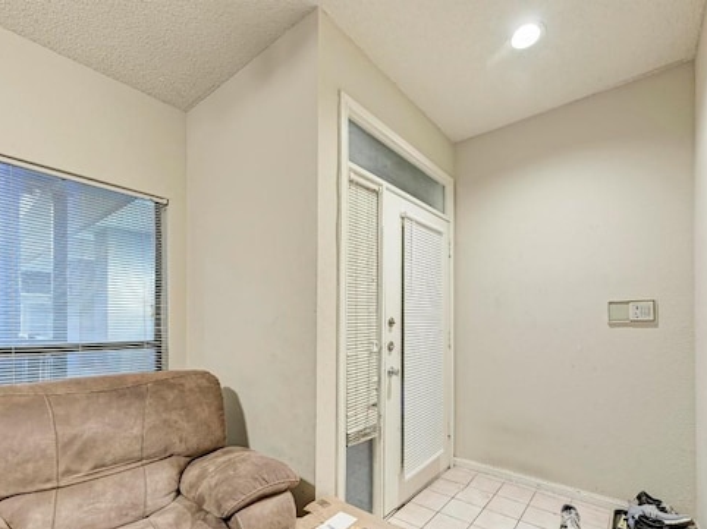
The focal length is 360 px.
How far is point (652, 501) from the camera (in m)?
2.031
